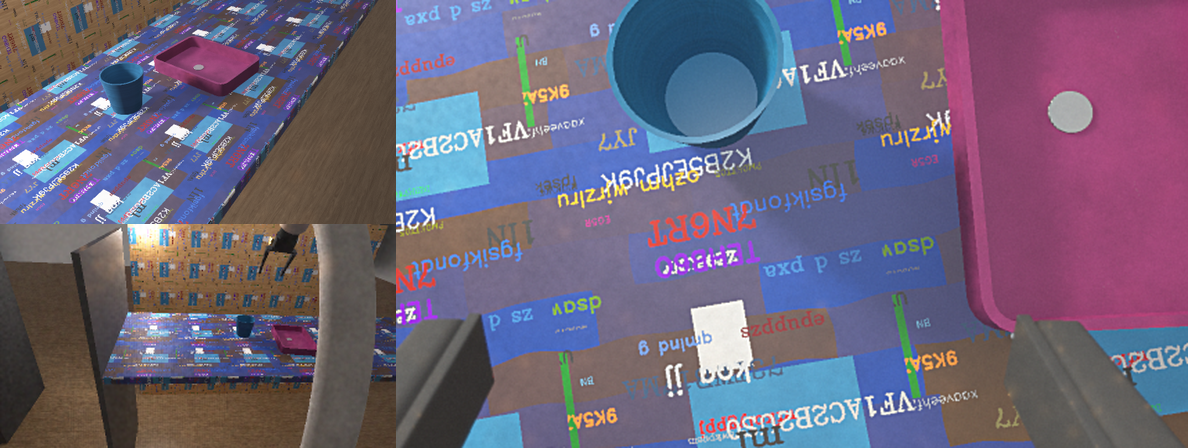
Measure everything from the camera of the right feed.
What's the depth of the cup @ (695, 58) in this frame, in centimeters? Approx. 40.4 cm
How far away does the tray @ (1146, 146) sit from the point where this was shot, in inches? Approx. 15.8 in
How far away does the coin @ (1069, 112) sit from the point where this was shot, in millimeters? Approx. 402 mm
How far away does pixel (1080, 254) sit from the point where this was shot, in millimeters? Approx. 397 mm
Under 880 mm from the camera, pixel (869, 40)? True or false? True
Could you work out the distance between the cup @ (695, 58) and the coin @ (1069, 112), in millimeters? Approx. 214 mm
